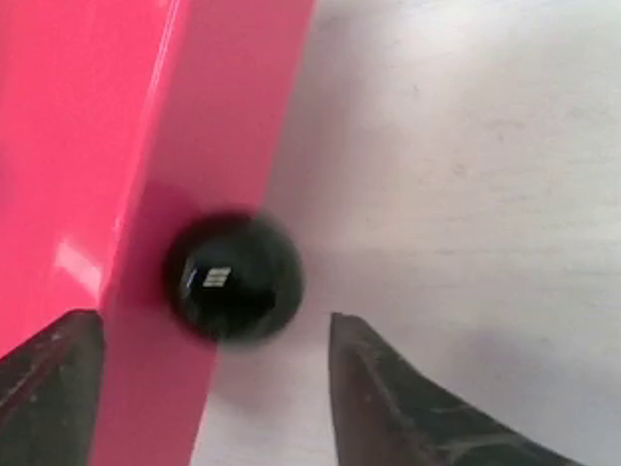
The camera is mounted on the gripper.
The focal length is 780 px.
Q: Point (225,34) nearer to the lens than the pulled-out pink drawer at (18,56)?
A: yes
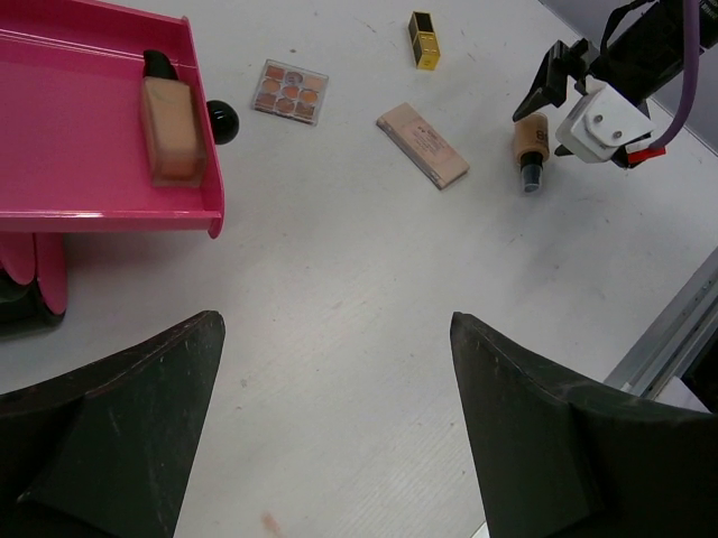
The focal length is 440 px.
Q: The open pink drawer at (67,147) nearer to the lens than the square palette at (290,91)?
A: yes
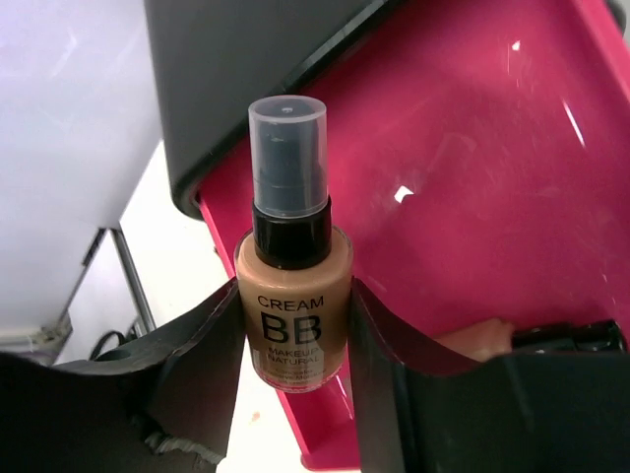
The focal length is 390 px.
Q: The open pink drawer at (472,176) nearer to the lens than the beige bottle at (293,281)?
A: no
